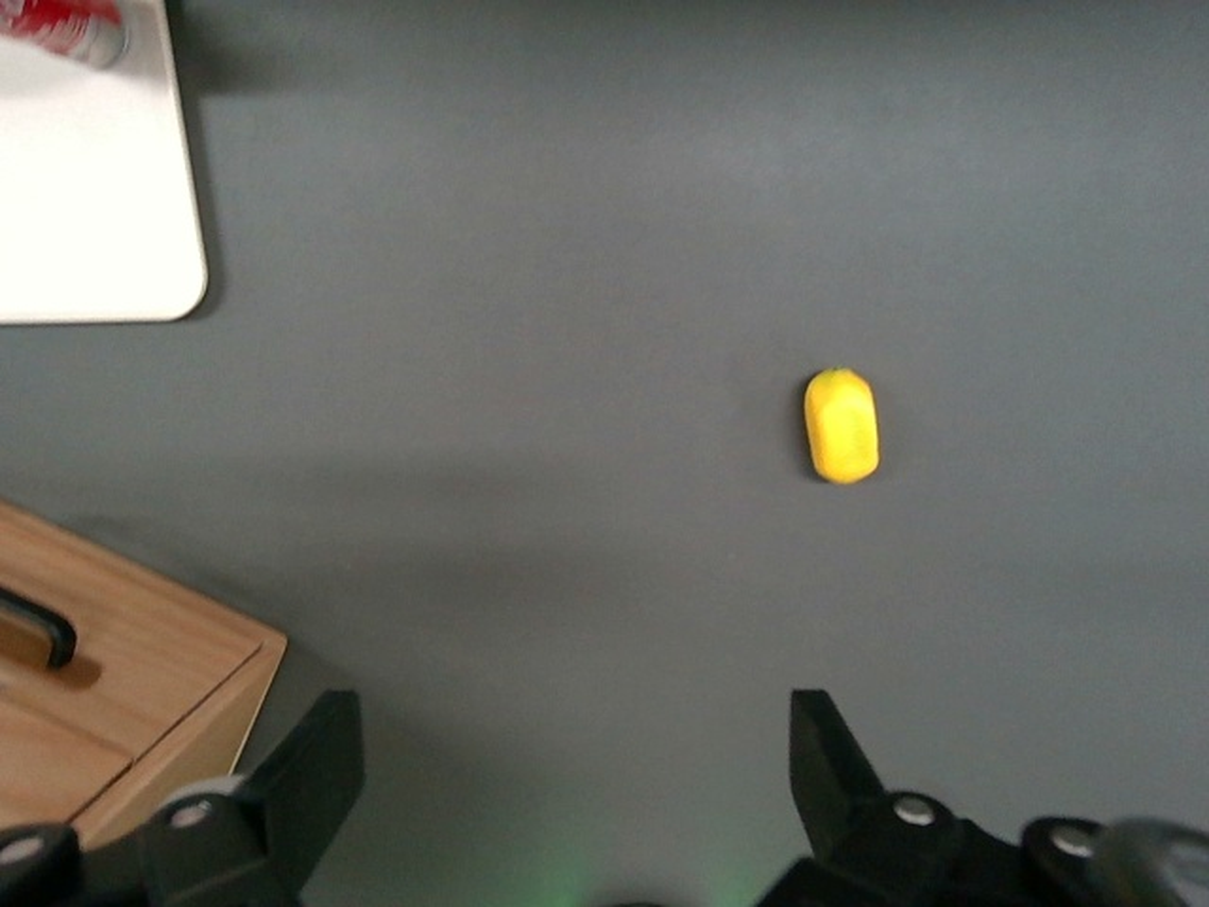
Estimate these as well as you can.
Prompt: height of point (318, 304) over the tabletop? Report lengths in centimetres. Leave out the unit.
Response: 0.0

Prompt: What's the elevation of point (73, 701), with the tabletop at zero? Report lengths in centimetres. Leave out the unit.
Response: 14.4

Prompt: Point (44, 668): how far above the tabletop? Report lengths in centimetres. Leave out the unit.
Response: 12.9

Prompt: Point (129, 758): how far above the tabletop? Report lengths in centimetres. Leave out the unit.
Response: 16.4

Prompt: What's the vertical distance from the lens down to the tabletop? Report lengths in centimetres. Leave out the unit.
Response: 53.4

